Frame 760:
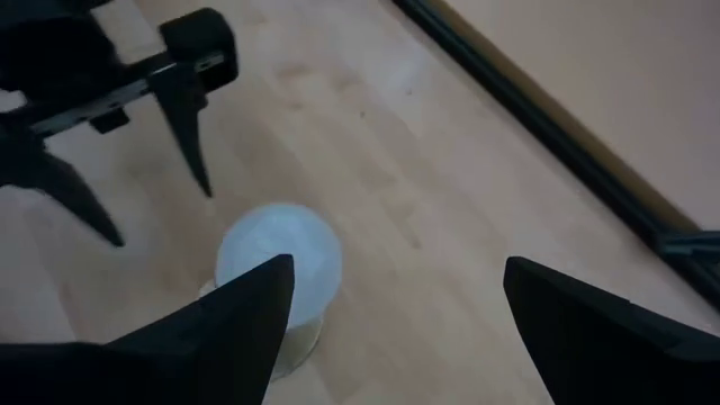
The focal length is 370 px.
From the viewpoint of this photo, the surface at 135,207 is 12.5 inches away.
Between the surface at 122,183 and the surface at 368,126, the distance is 9.5 inches.
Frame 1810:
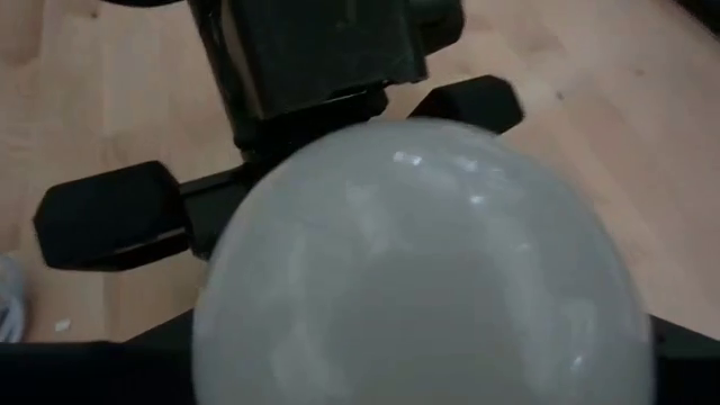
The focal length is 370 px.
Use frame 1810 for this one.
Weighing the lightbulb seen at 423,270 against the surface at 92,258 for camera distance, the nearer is the lightbulb seen at 423,270.
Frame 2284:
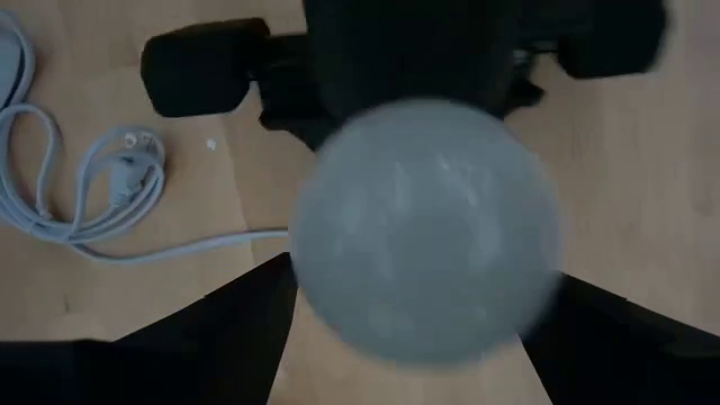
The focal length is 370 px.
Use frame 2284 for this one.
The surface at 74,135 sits 9.3 inches from the camera.
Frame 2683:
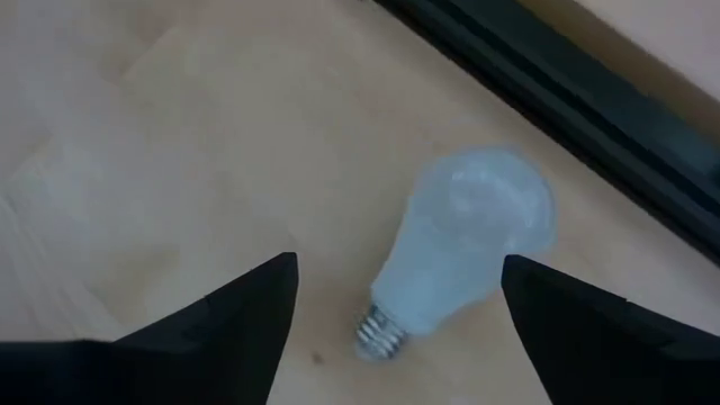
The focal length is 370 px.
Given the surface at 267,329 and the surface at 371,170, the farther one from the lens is the surface at 371,170.
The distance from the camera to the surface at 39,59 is 7.9 inches.
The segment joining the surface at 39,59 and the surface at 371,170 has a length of 7.6 inches.
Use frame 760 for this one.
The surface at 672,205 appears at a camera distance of 15.6 inches.
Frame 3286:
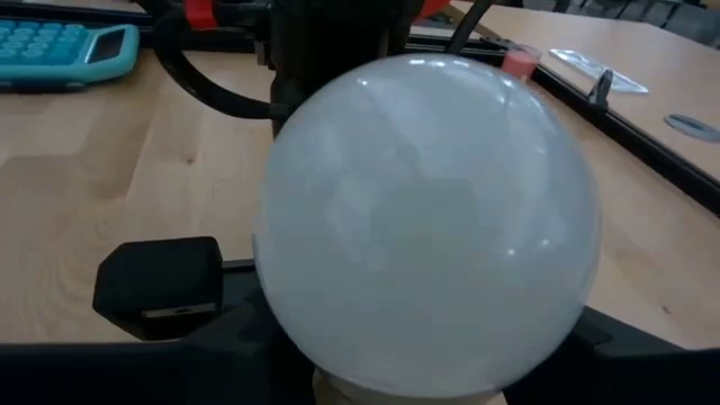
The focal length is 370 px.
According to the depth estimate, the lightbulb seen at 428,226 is 2.2 inches from the camera.
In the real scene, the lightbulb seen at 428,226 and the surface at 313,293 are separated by 0.9 inches, point to point.
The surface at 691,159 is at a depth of 17.0 inches.
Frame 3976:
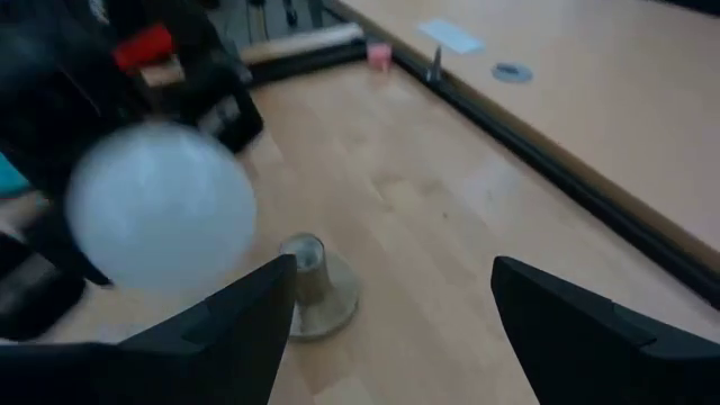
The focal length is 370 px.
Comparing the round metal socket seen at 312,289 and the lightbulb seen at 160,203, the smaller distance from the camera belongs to the lightbulb.
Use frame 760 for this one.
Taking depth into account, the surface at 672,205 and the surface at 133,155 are 21.9 inches apart.
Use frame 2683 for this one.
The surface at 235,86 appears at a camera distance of 7.7 inches.
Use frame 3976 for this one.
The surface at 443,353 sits 13.2 inches from the camera.
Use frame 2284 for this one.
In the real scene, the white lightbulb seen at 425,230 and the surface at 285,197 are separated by 6.5 inches, point to point.
